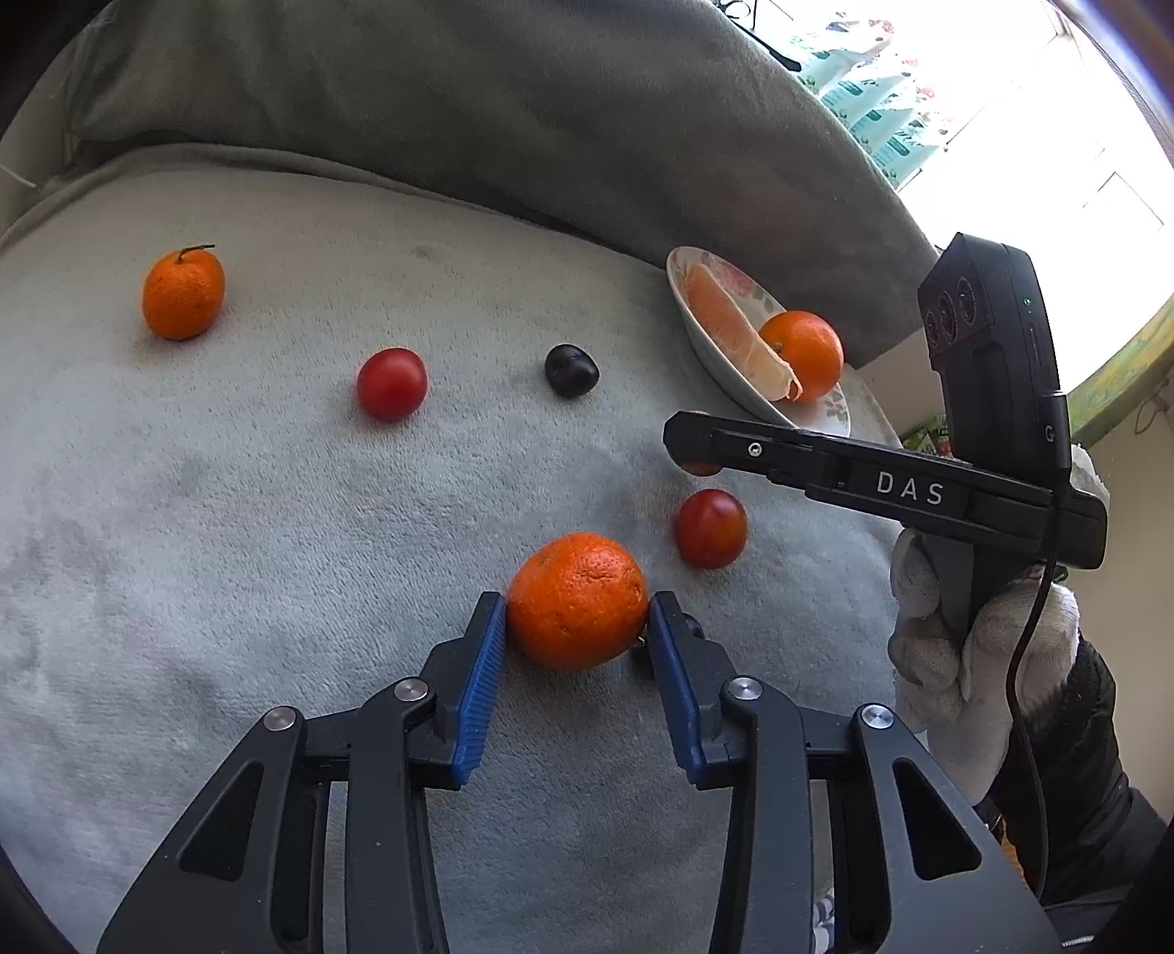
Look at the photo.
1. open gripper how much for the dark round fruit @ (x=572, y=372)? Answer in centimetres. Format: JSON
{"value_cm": 2.4}
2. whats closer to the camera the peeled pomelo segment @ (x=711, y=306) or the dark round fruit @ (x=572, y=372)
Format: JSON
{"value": "dark round fruit"}
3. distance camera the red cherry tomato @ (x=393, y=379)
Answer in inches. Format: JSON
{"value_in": 5.4}
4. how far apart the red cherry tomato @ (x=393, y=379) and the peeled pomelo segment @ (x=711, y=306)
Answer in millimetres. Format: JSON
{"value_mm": 212}
